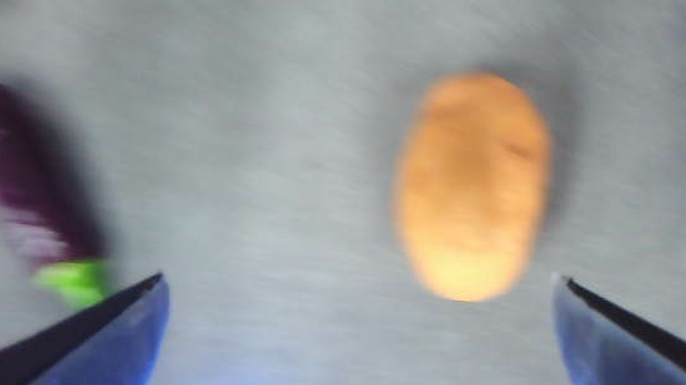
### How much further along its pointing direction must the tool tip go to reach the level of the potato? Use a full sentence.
Moving straight along its axis, the tool tip reaches the level of the potato after 3.3 inches.

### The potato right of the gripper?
Yes

